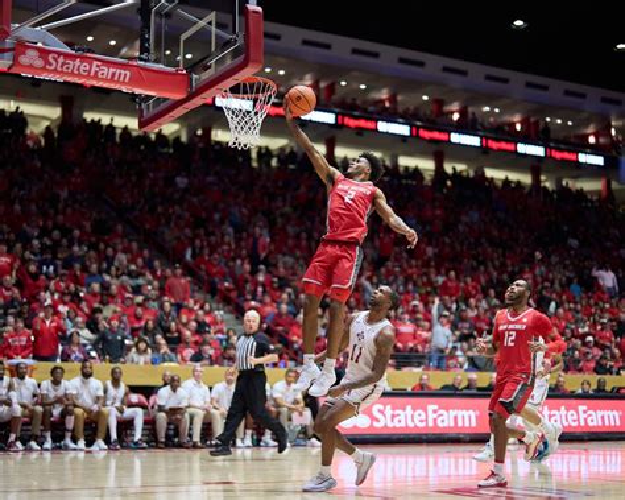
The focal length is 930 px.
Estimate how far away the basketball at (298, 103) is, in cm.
811.7
